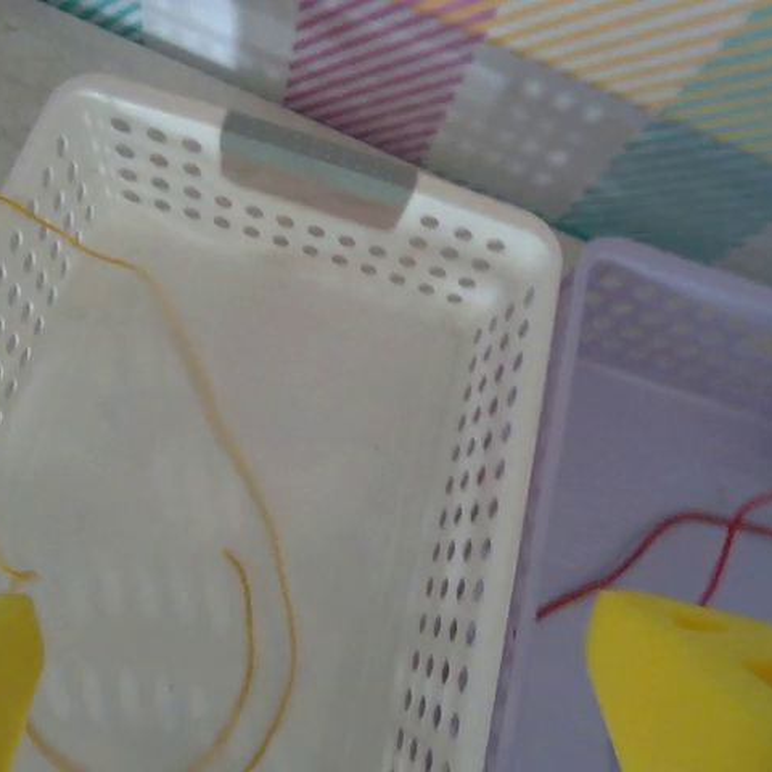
Prompt: Tell me: which way should the gripper move sideways to avoid the white basket @ (372, 341), left or right?
Response: Left

Prompt: Hey, can you tell whether the gripper is left or right of the lilac basket @ (687, 365) in this picture?
Response: Left

